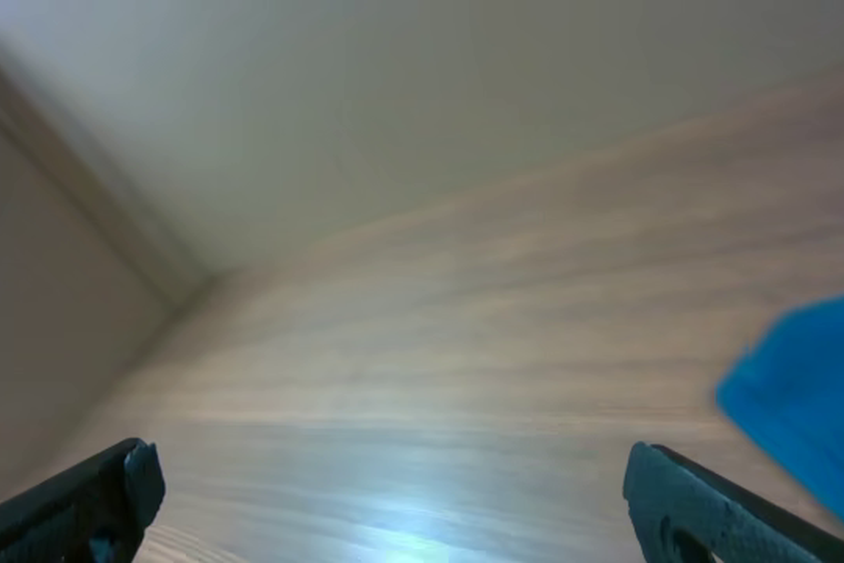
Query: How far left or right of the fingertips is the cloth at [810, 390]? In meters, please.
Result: 0.197 m right.
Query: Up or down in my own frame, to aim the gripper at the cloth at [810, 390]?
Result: You'd move down.
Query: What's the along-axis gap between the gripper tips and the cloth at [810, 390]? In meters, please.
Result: Around 0.125 m to go.
